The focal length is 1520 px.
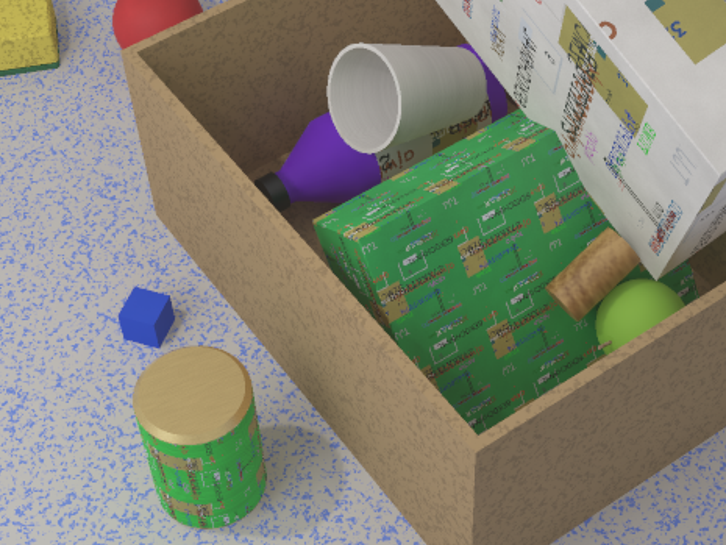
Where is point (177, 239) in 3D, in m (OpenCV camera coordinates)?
(-0.141, -0.025, 1.157)

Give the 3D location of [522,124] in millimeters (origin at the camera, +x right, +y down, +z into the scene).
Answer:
(104, -97, 997)

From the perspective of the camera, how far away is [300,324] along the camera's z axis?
0.991m

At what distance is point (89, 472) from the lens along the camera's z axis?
1.031 metres

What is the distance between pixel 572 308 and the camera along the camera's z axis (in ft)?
3.157

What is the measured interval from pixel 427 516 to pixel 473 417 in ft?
0.235

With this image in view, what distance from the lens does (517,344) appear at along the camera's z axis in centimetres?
98.5

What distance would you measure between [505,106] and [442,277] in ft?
0.884

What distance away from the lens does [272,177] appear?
1.124 m

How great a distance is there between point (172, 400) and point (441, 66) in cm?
31.6

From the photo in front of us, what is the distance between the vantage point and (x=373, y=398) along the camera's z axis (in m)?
0.935

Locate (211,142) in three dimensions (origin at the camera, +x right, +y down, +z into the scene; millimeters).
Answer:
(-98, -84, 985)

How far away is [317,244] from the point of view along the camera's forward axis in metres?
1.147

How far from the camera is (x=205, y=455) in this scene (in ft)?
3.041

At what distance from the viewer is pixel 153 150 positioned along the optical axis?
109.3 cm
